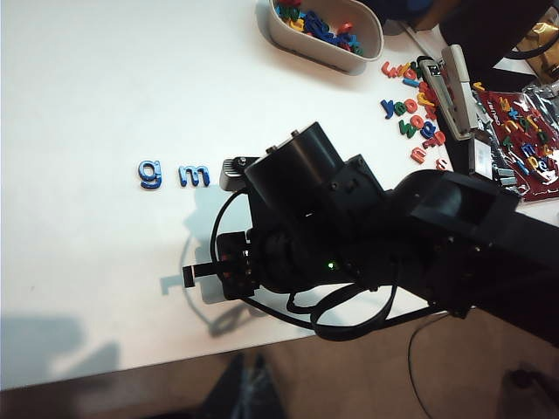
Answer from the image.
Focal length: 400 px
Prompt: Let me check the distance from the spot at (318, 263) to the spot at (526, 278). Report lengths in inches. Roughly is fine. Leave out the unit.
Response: 5

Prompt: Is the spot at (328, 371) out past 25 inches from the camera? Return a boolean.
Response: true

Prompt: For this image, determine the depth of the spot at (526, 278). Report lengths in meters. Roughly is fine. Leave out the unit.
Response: 0.18

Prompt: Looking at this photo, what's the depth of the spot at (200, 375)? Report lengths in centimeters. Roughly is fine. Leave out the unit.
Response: 108

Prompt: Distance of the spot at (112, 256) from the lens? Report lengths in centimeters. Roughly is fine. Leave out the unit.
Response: 40

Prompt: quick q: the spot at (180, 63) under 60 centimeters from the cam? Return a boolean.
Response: true

